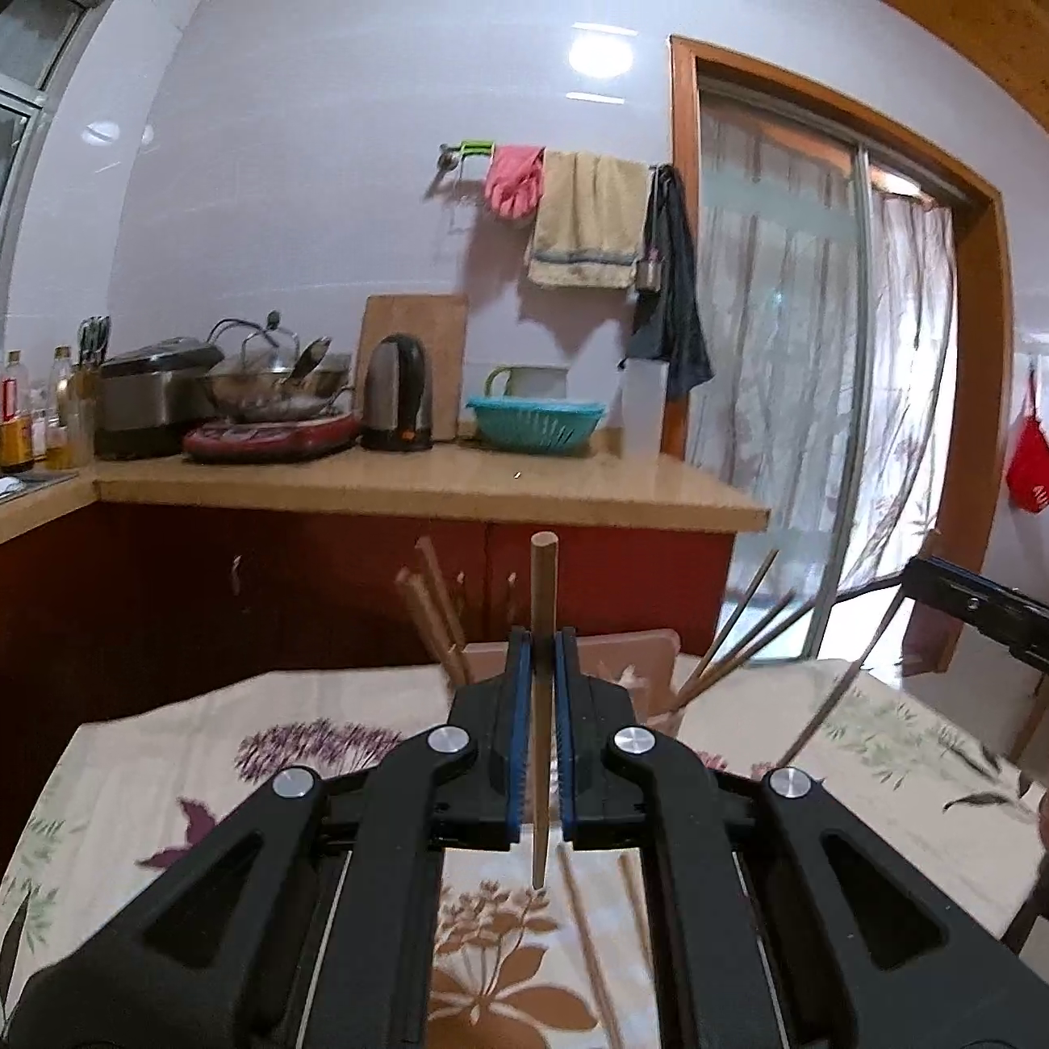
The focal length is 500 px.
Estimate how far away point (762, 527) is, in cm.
69.4
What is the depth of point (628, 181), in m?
0.983
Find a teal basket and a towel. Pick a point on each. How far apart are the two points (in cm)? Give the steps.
Teal basket: at (514, 424), depth ≈ 95.9 cm
Towel: at (586, 242), depth ≈ 101.2 cm
Difference across the image ≈ 47.5 cm
Depth difference = 101.2 - 95.9 = 5.3 cm
Total distance = sqrt(difference across the image^2 + depth difference^2) = sqrt(47.5^2 + 5.3^2) = 47.8 cm
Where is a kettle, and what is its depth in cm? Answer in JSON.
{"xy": [398, 377], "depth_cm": 88.7}
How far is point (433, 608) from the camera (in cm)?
27.3
